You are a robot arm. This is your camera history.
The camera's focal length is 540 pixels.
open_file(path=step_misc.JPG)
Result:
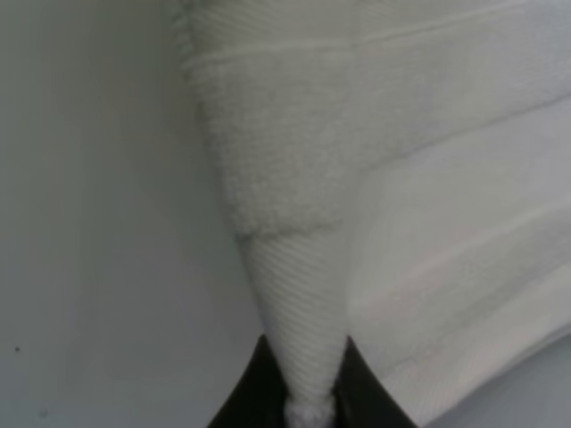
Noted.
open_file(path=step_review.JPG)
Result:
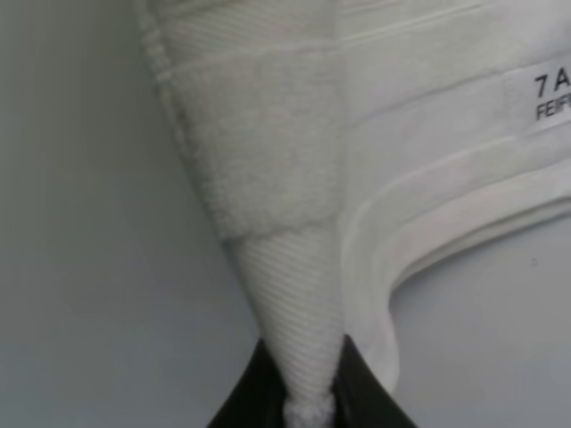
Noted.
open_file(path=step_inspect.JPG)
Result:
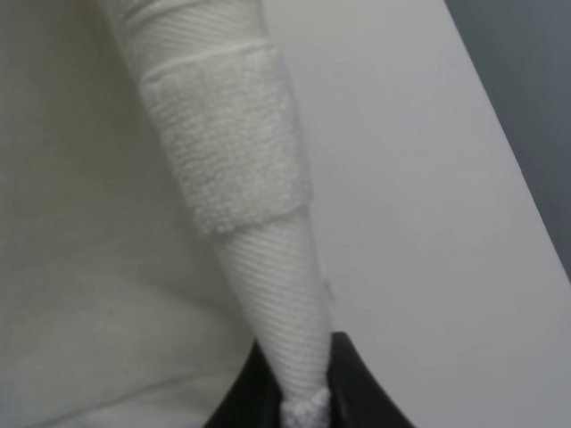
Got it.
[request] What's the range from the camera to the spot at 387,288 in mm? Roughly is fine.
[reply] Looks like 305mm.
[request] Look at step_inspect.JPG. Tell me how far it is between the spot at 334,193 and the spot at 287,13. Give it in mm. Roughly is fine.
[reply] Straight line: 94mm.
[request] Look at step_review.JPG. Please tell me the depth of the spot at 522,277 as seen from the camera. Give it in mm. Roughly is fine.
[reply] Maybe 281mm.
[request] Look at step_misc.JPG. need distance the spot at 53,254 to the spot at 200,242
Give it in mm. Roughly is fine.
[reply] Best guess: 49mm.
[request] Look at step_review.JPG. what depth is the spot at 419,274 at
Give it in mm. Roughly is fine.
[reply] 269mm from the camera.
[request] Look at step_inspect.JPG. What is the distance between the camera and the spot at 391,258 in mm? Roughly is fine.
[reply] It's about 307mm away.
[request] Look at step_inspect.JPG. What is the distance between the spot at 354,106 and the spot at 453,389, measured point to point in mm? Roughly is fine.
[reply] roughly 179mm
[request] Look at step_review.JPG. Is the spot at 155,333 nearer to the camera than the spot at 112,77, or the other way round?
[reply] Should be the spot at 112,77.
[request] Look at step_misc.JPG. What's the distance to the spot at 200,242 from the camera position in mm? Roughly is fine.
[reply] Somewhere near 187mm.
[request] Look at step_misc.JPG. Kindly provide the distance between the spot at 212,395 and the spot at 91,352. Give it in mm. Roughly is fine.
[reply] I get 47mm.
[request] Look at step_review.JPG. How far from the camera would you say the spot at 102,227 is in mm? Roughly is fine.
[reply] The camera is 240mm from the spot at 102,227.
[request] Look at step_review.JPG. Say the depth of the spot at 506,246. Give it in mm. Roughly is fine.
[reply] Maybe 271mm.
